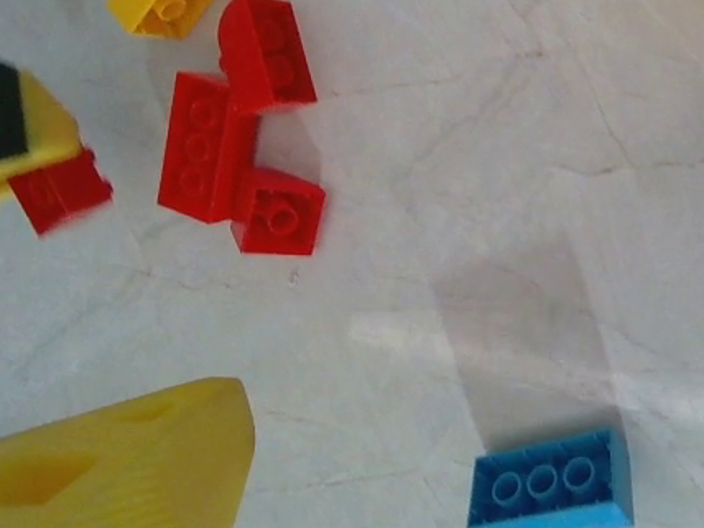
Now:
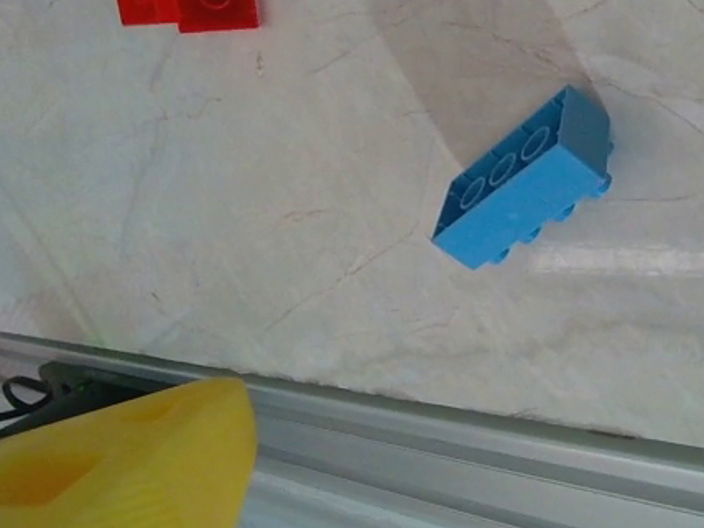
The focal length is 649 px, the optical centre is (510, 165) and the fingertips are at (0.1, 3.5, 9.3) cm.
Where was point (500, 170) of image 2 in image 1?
[540, 481]
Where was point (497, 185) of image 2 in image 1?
[541, 502]
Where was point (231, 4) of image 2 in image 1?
[293, 232]
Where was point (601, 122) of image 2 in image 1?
[627, 461]
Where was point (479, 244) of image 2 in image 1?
out of view
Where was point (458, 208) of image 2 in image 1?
[490, 497]
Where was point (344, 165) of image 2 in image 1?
[356, 394]
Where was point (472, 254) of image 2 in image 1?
out of view
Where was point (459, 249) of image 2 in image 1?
out of view
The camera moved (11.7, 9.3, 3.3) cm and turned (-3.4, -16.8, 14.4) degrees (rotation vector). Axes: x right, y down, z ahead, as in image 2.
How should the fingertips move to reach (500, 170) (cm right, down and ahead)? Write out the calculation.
Same point in image 1: (540, 481)
Lens distortion: small
Corrected for the turn = (540, 481) rotated by (3.4, 16.8, -14.4) degrees = (813, 414)
Shift in x = 813 - 500 = 313 px
Pixels from centre = 813 - 510 = 303 px
Depth = (focal length × move right - pixels from centre × move ahead) / shift = (649 × 11.7 - 303 × 3.3) / 313 = (7593.3 - 999.9) / 313 = 6593.4 / 313 = 21.1 cm
Right of the camera = (x - centre x) × depth / focal length = (500 - 510) × 21.1 / 649 = -0.3 cm
Down from the camera = (y - centre y) × depth / focal length = (170 - 165) × 21.1 / 649 = 0.2 cm
Offset = (right, down, depth) - fingertips = (-0.3, 0.2, 21.1) - (0.1, 3.5, 9.3) = (-0.4, -3.3, 11.8) cm
Between the fingers? no
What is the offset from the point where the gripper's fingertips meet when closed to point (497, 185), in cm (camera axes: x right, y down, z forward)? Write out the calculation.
Same point in image 1: (541, 502)
Lens distortion: small
Corrected for the turn = (541, 502) rotated by (3.4, 16.8, -14.4) degrees = (819, 435)
Shift in x = 819 - 497 = 322 px
Pixels from centre = 819 - 510 = 309 px
Depth = (focal length × move right - pixels from centre × move ahead) / shift = (649 × 11.7 - 309 × 3.3) / 322 = (7593.3 - 1019.7) / 322 = 6573.6 / 322 = 20.4 cm
Right of the camera = (x - centre x) × depth / focal length = (497 - 510) × 20.4 / 649 = -0.4 cm
Down from the camera = (y - centre y) × depth / focal length = (185 - 165) × 20.4 / 649 = 0.6 cm
Offset = (right, down, depth) - fingertips = (-0.4, 0.6, 20.4) - (0.1, 3.5, 9.3) = (-0.5, -2.9, 11.1) cm
Between the fingers? no
